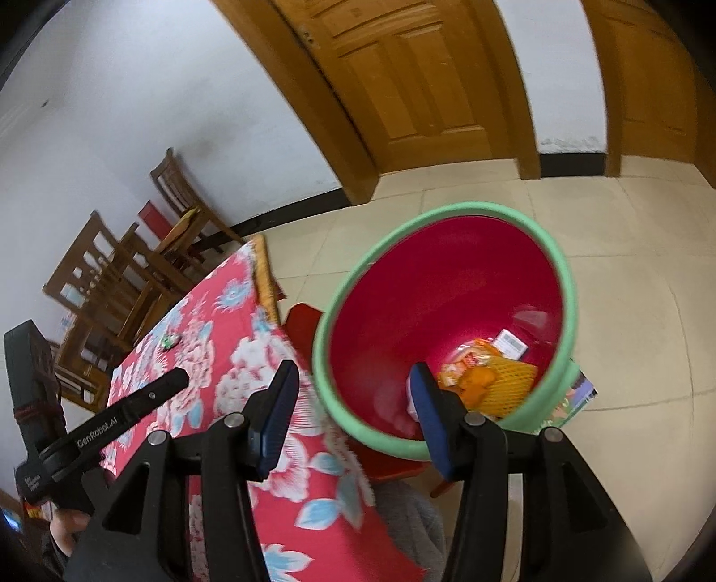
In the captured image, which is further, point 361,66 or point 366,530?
point 361,66

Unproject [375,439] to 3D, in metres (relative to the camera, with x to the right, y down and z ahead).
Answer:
(0.014, 0.105, 0.183)

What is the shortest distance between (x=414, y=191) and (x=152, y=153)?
1886 mm

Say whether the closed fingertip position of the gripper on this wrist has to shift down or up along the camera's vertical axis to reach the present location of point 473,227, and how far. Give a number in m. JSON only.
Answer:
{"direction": "up", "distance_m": 0.112}

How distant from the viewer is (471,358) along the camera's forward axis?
38.5 centimetres

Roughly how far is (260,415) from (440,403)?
0.060 meters

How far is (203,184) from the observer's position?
161.2 centimetres

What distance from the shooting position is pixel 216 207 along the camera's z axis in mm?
1785

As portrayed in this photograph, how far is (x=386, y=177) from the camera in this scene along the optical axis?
1502 millimetres

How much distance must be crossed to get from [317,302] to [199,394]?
88.7cm

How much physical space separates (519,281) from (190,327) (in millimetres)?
476

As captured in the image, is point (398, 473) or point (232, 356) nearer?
point (398, 473)

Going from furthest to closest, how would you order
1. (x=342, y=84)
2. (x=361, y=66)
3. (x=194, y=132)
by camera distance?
1. (x=194, y=132)
2. (x=342, y=84)
3. (x=361, y=66)

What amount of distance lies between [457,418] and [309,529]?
0.501 ft

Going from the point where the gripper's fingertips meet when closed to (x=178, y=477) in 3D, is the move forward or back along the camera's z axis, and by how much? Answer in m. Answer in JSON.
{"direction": "back", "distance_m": 0.073}

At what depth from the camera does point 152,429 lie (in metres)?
0.285

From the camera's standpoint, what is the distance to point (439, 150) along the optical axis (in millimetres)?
1262

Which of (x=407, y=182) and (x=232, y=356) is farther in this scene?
(x=407, y=182)

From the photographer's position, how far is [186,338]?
0.374m

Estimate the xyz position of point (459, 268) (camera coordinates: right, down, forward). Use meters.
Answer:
(0.132, -0.036, 0.330)

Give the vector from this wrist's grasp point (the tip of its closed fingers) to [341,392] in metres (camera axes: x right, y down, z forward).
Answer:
(-0.014, 0.053, 0.117)

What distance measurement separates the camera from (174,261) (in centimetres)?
147.1

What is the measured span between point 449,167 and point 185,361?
4.719 ft

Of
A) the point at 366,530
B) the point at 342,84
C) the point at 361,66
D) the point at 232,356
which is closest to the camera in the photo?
the point at 366,530

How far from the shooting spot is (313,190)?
1.477 meters

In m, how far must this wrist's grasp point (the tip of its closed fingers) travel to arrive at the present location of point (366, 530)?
0.131

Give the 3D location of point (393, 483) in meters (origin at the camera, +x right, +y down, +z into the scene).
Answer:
(0.042, 0.206, 0.252)
